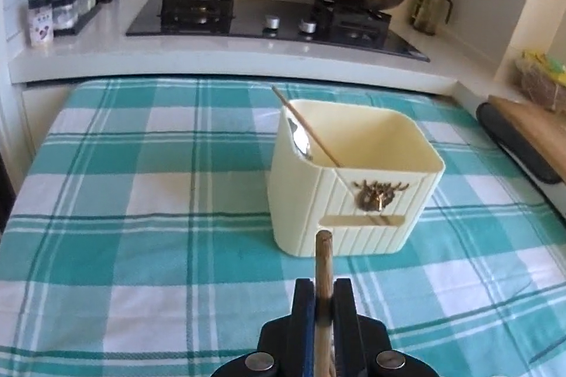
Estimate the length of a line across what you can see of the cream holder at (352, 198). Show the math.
Physical span ≈ 18.1 cm
Edge pixels: (344, 256), (366, 106)
Apparent span = sqrt((366 - 344)^2 + (256 - 106)^2) = 152 px
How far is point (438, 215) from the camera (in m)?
0.501
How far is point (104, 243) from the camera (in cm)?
33.8
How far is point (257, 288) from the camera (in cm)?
35.0
